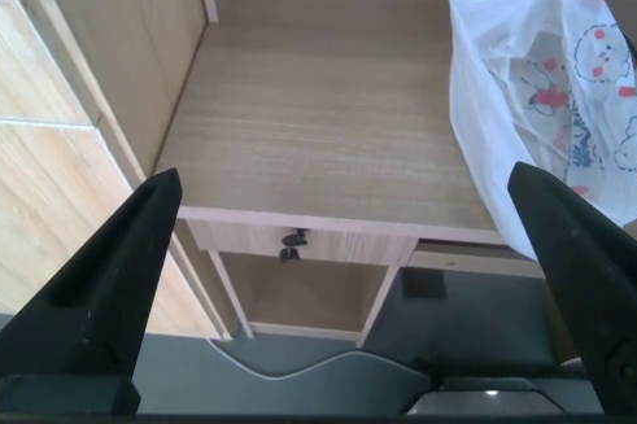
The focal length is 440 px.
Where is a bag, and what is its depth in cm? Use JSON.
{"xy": [550, 87], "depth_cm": 56.3}
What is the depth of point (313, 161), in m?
0.501
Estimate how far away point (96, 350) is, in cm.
8.1
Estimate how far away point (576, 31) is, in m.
0.504
